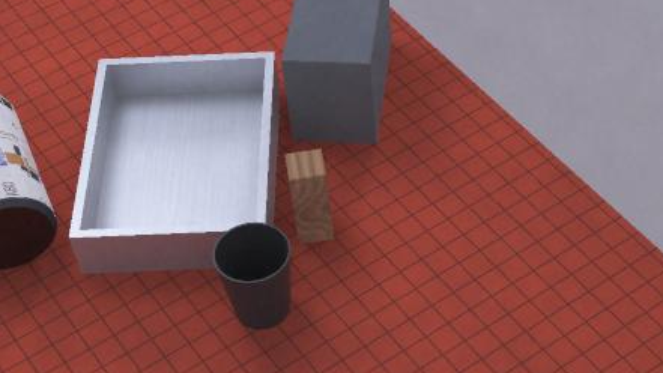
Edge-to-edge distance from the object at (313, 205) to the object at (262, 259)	3 cm
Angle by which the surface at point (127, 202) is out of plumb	90°
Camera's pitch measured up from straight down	42°
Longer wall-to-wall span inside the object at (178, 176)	16 cm
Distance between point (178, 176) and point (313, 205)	12 cm
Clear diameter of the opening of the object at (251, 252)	5 cm
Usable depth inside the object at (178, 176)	3 cm
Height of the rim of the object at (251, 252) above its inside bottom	5 cm
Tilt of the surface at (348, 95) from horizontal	90°
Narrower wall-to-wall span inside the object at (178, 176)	12 cm
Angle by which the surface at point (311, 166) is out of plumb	90°
